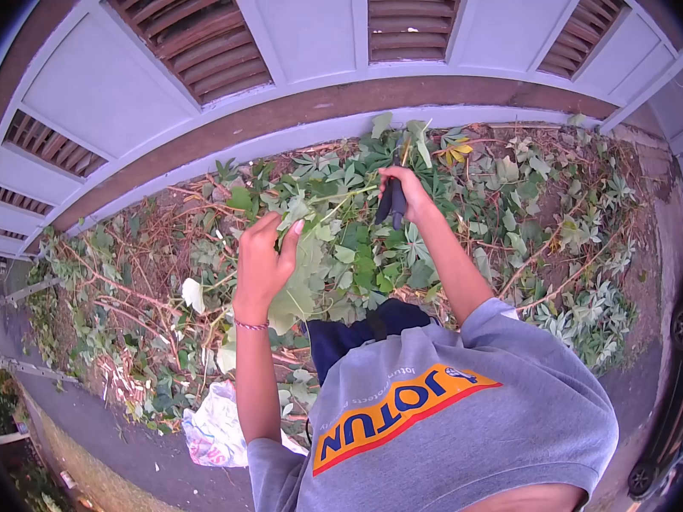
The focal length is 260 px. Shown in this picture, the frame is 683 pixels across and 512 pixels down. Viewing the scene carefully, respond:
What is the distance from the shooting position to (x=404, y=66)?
90.4 centimetres

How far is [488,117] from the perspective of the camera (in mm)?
1272

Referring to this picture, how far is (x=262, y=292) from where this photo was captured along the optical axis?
0.31 metres

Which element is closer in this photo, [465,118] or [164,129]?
[164,129]

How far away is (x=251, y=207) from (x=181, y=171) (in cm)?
56.3

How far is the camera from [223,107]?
95.4 cm

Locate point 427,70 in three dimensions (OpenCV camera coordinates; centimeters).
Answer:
(38.7, -84.3, 92.5)

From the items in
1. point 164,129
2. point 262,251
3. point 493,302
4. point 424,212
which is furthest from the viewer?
point 164,129

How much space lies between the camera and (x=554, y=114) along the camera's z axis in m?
1.20

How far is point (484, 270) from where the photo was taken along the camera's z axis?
1.30 meters

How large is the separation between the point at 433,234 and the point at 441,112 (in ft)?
4.03

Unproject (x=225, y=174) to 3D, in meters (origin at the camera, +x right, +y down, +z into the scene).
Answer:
(-0.726, -0.512, 1.473)

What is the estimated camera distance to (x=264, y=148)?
4.668 feet

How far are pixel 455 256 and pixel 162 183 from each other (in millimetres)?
1828

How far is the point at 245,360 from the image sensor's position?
1.068 feet

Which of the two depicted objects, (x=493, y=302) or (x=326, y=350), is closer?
(x=493, y=302)

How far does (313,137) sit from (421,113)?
63.1 cm

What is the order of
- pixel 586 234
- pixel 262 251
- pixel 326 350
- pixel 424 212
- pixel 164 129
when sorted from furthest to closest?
pixel 586 234
pixel 164 129
pixel 326 350
pixel 424 212
pixel 262 251

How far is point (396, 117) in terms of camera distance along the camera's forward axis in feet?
4.18

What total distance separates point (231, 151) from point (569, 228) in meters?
2.05

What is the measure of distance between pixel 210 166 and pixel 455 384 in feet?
5.32

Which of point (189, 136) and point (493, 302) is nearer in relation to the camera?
point (493, 302)

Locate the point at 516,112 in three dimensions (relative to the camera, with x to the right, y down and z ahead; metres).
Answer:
(1.107, -0.916, 1.208)
